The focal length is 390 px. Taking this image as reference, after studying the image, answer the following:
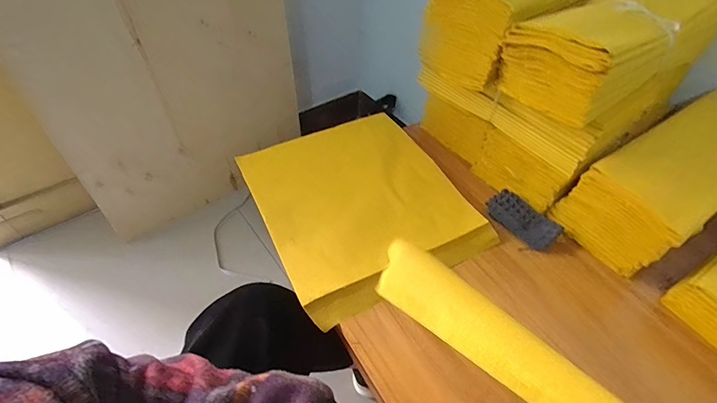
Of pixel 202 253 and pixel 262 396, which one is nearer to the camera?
pixel 262 396

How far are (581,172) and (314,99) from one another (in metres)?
1.010

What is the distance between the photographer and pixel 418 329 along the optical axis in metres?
0.486

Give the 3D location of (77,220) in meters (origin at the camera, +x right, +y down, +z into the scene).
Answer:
(-0.755, 0.052, 1.051)

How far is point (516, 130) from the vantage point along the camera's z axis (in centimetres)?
60.3

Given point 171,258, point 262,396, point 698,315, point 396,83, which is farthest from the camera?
point 396,83

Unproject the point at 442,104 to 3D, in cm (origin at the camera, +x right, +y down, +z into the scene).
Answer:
(14.5, -16.8, 68.5)

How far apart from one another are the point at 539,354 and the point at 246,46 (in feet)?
3.103

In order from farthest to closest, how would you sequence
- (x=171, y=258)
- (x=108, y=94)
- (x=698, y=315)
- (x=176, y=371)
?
(x=171, y=258)
(x=108, y=94)
(x=698, y=315)
(x=176, y=371)

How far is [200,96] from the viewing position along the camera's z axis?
37.88 inches

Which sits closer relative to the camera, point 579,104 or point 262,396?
point 262,396

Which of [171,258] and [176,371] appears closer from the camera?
[176,371]

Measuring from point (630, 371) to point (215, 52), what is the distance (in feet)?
3.250

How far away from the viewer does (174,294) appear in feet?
3.668

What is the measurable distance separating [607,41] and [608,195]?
0.618ft

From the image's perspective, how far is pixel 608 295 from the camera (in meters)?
0.538

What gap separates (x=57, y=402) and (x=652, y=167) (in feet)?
2.167

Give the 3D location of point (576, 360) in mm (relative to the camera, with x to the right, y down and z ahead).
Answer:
(268, 197, 474)

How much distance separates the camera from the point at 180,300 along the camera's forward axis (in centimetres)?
112.5

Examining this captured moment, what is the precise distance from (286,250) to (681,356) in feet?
1.708

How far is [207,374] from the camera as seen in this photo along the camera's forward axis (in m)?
0.279

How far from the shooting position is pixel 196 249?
44.10 inches

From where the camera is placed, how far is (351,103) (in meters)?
1.385
